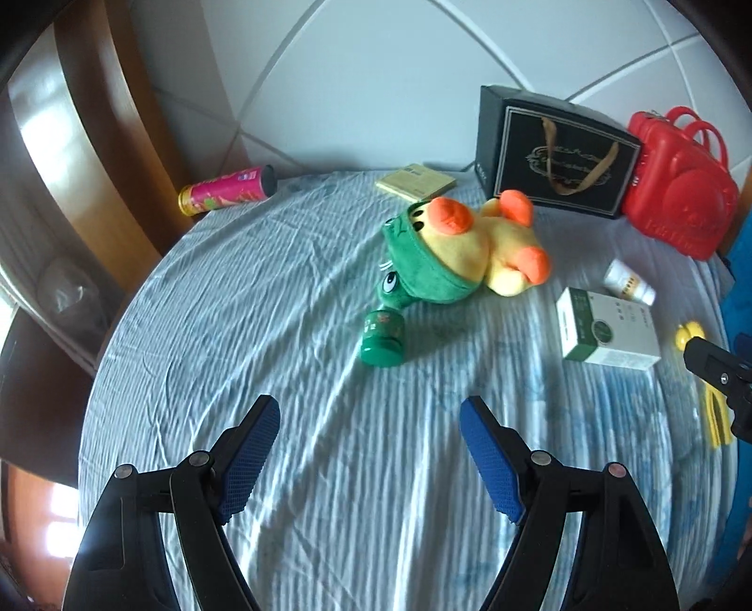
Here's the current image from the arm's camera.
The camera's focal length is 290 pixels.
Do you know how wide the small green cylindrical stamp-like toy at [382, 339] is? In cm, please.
3.8cm

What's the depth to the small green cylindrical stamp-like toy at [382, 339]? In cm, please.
25.2cm

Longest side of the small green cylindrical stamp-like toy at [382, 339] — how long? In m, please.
0.053m

